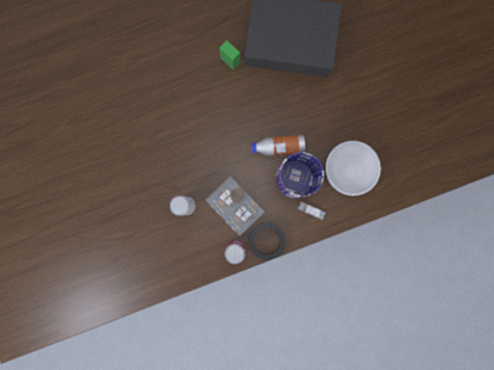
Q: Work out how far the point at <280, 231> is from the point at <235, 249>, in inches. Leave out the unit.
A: 6.8
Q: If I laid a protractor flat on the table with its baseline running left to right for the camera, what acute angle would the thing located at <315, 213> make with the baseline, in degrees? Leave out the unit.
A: 24
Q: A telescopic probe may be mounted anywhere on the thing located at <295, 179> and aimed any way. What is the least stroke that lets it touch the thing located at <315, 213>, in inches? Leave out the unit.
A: 0.6
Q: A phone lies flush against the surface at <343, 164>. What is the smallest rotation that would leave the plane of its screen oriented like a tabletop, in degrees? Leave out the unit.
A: 0
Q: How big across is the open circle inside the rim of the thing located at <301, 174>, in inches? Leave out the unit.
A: 4.3
